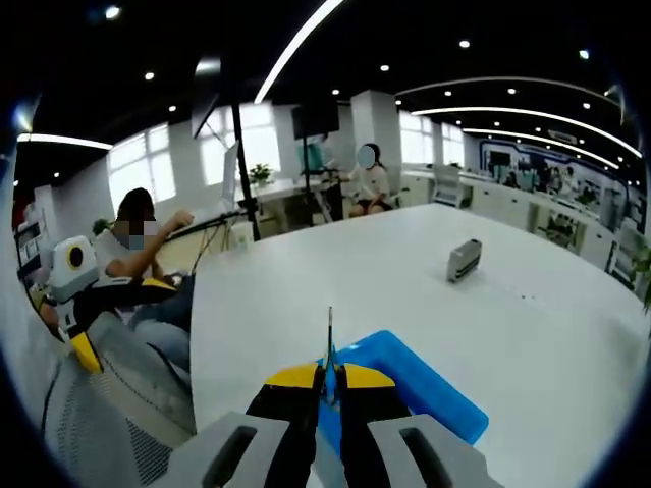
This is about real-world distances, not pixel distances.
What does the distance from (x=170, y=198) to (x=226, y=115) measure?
186.3 cm

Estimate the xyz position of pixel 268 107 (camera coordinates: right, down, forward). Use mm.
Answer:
(-1137, -2763, 3579)

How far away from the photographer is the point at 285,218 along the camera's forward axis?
2866mm

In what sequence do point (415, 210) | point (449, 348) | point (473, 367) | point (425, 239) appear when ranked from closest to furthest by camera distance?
1. point (473, 367)
2. point (449, 348)
3. point (425, 239)
4. point (415, 210)

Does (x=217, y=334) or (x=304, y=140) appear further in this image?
(x=304, y=140)

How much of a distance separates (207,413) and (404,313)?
0.331m

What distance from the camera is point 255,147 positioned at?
3.710 meters

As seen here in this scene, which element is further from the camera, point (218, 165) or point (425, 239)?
point (218, 165)

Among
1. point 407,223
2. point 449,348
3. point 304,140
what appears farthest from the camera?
point 304,140

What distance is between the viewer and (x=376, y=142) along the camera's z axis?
365.1cm

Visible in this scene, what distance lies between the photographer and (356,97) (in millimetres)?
3630

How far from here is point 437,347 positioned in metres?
0.246

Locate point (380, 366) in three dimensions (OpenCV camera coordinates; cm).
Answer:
(6.8, 15.0, 22.9)

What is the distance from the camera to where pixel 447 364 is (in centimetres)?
21.7

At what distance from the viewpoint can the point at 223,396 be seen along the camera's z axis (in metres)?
0.196

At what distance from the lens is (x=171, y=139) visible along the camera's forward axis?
113.11 inches

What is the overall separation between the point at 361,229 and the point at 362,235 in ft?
0.178

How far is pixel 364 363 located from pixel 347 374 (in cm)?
16.9

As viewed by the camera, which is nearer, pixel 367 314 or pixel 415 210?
pixel 367 314

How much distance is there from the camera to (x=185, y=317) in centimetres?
65.5

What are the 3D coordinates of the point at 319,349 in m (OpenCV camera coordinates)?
(-0.009, 0.147, 0.273)

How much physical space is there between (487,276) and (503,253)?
19.1 centimetres

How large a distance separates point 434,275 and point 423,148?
581.3 cm
